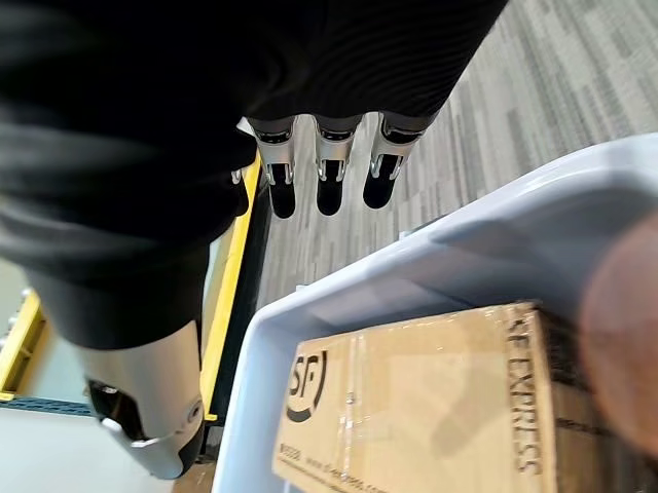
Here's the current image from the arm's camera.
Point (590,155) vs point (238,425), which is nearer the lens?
point (590,155)
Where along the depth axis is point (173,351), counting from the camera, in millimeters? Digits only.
64
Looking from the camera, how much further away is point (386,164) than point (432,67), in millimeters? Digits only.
61
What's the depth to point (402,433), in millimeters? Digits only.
155
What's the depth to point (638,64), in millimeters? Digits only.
468
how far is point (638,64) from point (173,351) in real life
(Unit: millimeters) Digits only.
725
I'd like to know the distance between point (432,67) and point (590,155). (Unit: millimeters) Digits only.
53
